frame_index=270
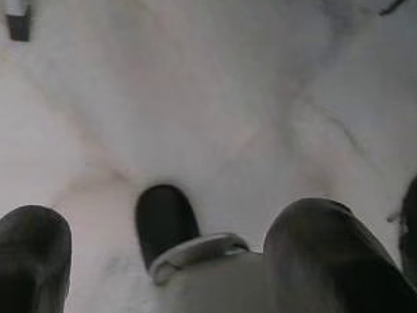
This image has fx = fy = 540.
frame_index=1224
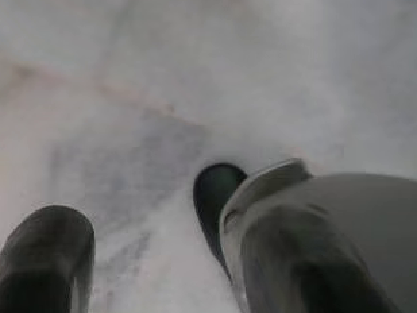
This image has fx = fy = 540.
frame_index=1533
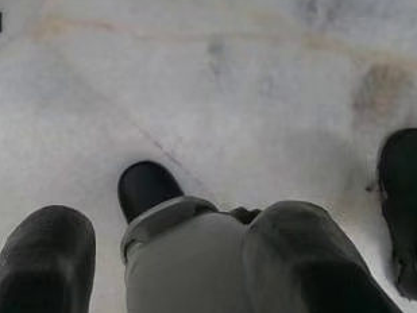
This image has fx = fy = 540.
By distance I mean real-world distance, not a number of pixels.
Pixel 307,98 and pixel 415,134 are 12.3 cm apart.
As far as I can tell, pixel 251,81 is 61.6 cm from the camera.
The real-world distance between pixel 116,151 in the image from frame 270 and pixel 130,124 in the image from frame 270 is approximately 3.3 cm.
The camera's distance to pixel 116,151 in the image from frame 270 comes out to 60.2 cm.
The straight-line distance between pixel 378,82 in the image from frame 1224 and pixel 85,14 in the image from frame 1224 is 31.5 cm.
